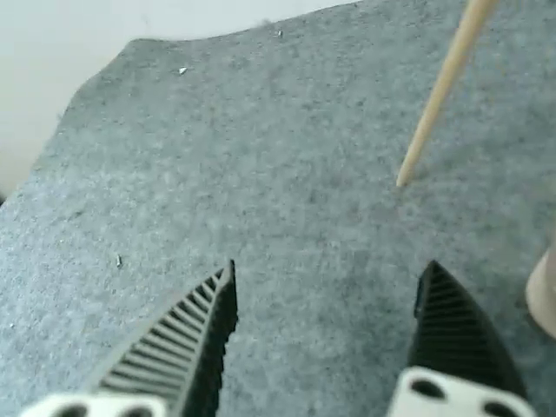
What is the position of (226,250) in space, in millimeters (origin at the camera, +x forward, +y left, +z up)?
(223, 25, -24)

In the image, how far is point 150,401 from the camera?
0.245ft

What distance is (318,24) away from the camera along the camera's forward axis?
295 millimetres

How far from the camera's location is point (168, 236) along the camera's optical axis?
23.9 centimetres

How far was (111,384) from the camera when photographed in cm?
7.9

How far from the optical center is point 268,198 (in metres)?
0.23

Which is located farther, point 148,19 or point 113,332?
point 148,19

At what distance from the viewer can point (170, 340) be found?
9.2 cm

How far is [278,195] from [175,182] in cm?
7.2

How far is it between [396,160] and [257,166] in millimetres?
83

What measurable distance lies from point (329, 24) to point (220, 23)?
0.11 meters

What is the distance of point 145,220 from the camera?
24.9 centimetres

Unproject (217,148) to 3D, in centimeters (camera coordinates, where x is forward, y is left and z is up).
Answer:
(26.4, 3.6, 4.0)

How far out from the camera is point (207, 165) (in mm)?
259

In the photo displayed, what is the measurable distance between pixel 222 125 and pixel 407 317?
0.17 metres

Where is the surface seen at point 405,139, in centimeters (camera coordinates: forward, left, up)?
(22.7, -7.7, 3.9)

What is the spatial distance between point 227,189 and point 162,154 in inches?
2.43

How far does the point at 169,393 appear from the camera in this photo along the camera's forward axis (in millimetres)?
78

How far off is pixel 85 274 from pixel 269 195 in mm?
122
